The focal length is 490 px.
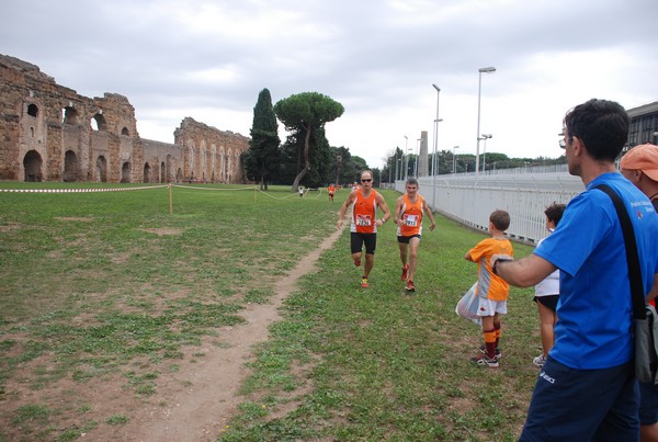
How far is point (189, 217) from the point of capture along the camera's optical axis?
54.9 feet

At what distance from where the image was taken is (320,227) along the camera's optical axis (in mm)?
17141

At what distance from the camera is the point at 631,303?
6.29 ft

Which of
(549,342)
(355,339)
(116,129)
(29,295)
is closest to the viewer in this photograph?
(549,342)

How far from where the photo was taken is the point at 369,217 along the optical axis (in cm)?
785

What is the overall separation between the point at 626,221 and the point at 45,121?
35035 millimetres

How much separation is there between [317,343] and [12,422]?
2593mm

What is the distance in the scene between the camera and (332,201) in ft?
120

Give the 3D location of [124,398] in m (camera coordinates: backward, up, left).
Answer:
(-3.55, -1.28, 1.47)

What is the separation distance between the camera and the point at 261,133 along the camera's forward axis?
54906 mm

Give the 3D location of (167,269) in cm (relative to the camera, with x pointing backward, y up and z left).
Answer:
(-827, -81, 271)

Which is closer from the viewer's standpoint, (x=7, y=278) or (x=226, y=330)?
(x=226, y=330)

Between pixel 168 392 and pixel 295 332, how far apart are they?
1.78 m

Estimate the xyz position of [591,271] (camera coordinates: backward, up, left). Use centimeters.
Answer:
(-194, -20, -103)

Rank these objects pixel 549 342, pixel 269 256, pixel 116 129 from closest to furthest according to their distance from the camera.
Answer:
pixel 549 342 → pixel 269 256 → pixel 116 129

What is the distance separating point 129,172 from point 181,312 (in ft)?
131

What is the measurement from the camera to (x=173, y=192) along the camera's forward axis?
3278 cm

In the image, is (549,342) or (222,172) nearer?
(549,342)

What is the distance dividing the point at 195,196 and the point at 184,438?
91.0 ft

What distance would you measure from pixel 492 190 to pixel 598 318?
18.1 metres

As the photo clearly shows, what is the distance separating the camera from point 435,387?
3982mm

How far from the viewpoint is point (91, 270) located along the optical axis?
7.82 metres

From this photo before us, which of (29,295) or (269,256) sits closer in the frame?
(29,295)
